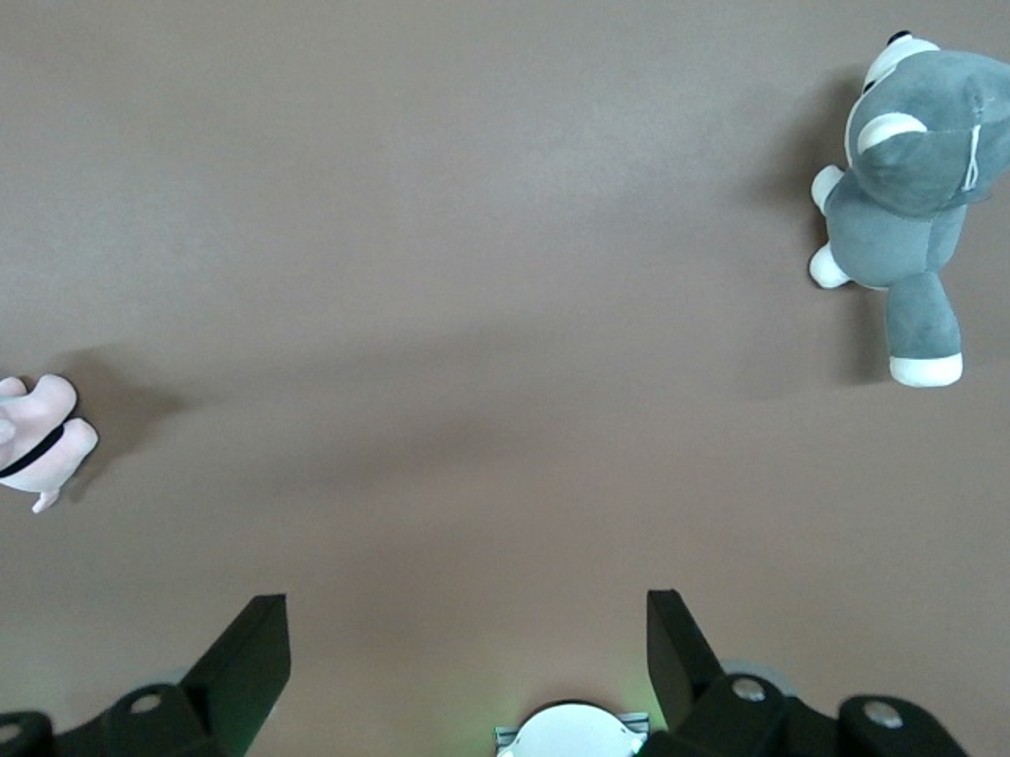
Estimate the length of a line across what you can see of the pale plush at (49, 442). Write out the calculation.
True span ≈ 14.3 cm
Opposite edges: (49, 374), (49, 505)
Span in pixels = 505 - 374 = 131 px
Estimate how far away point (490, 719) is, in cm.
72.3
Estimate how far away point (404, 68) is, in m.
0.560
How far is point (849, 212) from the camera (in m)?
0.517
